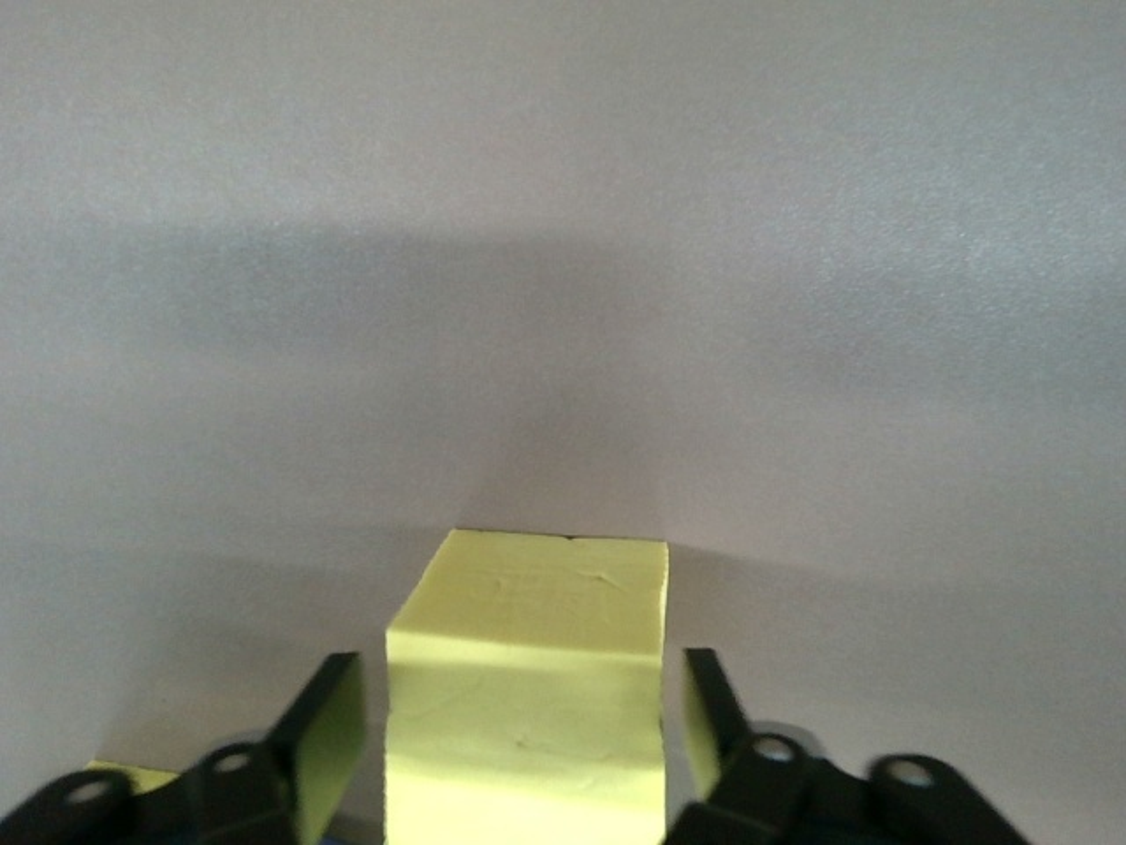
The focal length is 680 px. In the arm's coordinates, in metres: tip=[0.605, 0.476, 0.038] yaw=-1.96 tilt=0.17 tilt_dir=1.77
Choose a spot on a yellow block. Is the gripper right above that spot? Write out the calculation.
Yellow block: pixel (533, 687)
Spot straight below the gripper: (522, 673)
Offset right in the image ≈ 0.008 m
Offset up in the image ≈ 0.013 m (measured parallel to the ground, though from here the point appears below the landing spot)
Image right, in the arm's axes = (cos(yaw), sin(yaw)) = (cos(-1.96), sin(-1.96)) = (-0.379, -0.925)
Image up, in the arm's axes = (-sin(yaw), cos(yaw)) = (0.925, -0.379)
Move = offset right × image right + offset up × image up = 0.008 × (-0.379, -0.925) + 0.013 × (0.925, -0.379) = (0.009, -0.012) m
Goal = tip + move = (0.605, 0.476) + (0.009, -0.012) = (0.614, 0.464) m
Distance to move = √(0.009² + (-0.012)²) = 0.015 m
Lined up (within 0.02 m)? 0.015 < 0.02, so yes
